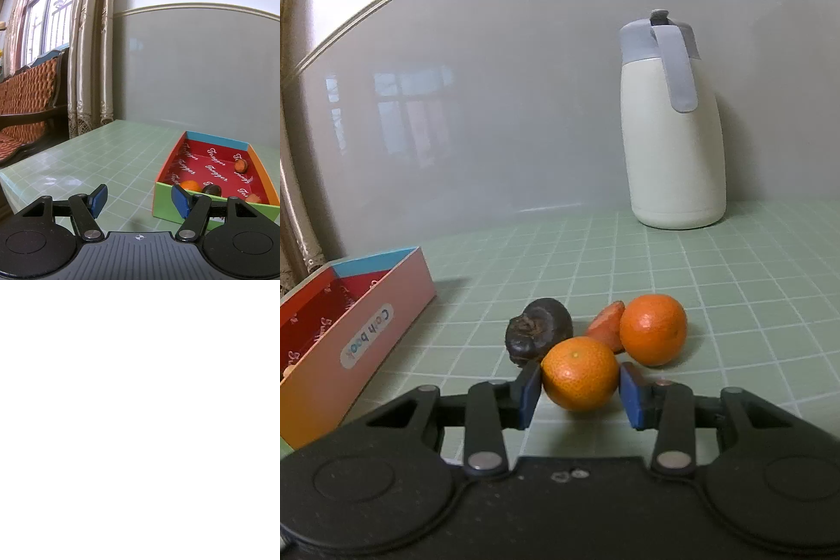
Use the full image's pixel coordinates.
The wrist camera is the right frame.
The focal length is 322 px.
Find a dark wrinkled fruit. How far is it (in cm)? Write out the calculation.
Pixel: (540, 336)
Endpoints: (508, 353), (566, 307)
Size in pixels = sqrt((566 - 508)**2 + (353 - 307)**2) = 74 px
Physical size ~ 4.8 cm
Depth = focal length * physical size / size in pixels = 322 * 4.8 / 74 = 20.9 cm
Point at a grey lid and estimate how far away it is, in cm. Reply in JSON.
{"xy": [641, 43], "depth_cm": 27.8}
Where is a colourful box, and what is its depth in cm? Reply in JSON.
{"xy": [368, 327], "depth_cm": 22.2}
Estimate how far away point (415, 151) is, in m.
0.507
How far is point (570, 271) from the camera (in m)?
0.330
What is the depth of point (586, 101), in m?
0.430
